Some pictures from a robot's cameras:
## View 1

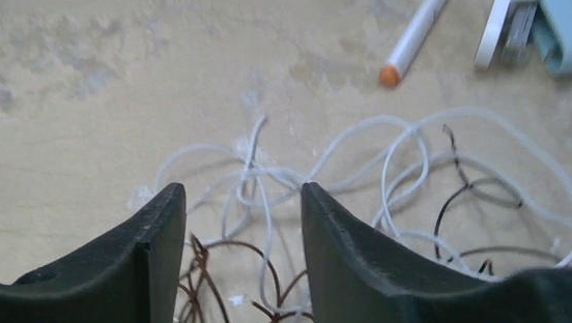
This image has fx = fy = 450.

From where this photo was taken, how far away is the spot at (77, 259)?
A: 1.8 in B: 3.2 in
B

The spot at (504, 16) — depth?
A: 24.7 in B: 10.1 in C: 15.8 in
B

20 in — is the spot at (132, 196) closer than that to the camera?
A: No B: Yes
B

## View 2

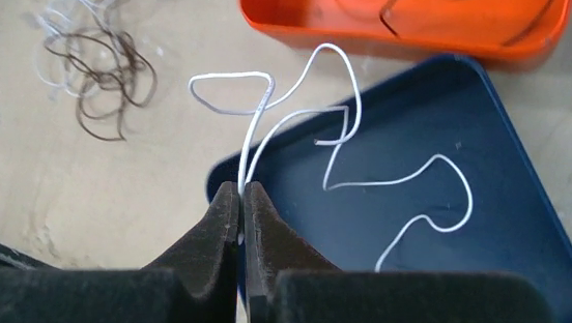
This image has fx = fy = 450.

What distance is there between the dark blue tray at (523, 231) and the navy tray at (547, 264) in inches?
0.8 in

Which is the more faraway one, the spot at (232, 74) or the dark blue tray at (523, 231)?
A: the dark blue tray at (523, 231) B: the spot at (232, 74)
B

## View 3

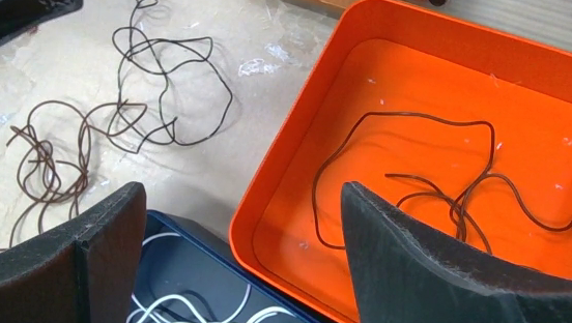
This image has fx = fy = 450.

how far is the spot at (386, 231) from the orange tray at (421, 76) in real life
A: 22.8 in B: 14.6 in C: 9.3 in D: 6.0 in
C

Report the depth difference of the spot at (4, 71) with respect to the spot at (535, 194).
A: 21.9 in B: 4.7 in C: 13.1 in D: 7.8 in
B

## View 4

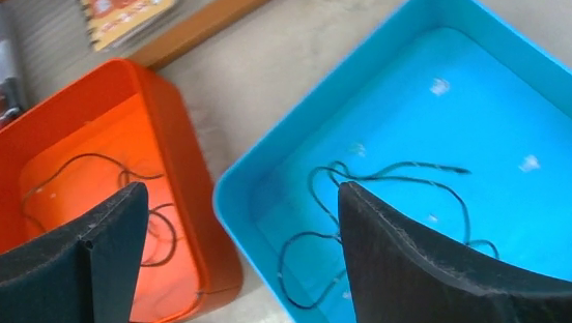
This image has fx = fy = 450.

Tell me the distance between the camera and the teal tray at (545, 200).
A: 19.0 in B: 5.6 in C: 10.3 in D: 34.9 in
C

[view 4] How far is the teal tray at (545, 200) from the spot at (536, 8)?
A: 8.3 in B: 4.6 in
B

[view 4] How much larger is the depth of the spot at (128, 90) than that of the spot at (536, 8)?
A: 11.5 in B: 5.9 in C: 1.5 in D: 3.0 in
D

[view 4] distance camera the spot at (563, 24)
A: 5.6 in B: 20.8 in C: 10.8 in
C

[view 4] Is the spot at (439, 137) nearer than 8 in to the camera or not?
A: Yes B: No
B

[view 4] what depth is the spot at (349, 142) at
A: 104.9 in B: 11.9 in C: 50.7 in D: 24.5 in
B

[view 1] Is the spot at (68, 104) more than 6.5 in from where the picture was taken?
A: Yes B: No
A

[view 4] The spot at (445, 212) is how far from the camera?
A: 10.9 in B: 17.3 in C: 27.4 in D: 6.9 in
A

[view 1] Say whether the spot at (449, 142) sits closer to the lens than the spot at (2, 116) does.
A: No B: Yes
B

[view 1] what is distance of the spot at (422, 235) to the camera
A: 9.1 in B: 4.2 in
A

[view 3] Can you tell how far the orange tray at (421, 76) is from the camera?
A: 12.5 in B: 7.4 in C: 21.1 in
A

